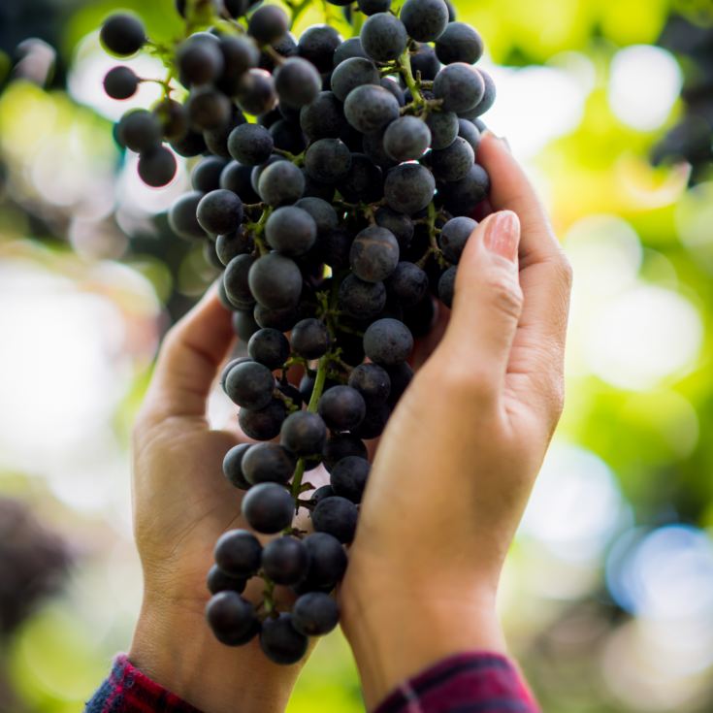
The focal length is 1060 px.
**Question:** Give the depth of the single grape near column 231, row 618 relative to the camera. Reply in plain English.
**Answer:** The single grape near column 231, row 618 sits 0.305 m from the camera.

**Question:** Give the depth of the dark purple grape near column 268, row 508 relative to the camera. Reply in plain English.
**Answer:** The dark purple grape near column 268, row 508 sits 0.308 m from the camera.

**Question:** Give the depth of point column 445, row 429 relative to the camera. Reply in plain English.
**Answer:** Point column 445, row 429 sits 0.320 m from the camera.

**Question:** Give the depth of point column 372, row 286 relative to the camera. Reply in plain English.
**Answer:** Point column 372, row 286 sits 0.337 m from the camera.

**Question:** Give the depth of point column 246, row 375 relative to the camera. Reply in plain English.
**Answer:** Point column 246, row 375 sits 0.336 m from the camera.

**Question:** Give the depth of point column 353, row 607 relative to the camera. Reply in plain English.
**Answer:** Point column 353, row 607 sits 0.326 m from the camera.

